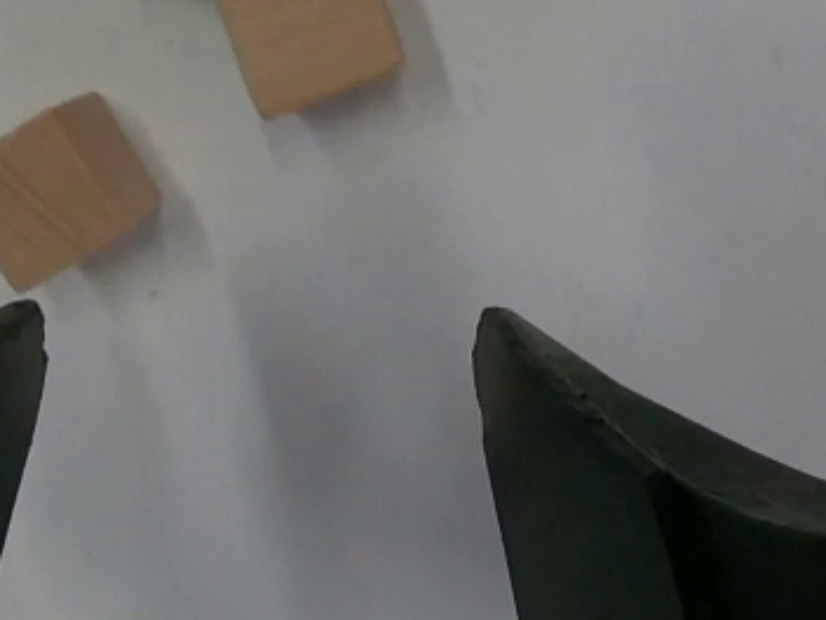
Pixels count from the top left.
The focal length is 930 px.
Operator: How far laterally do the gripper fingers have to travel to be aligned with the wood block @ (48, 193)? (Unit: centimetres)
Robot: Left: 4.4 centimetres
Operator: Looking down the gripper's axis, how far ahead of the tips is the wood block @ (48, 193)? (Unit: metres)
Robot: 0.041 metres
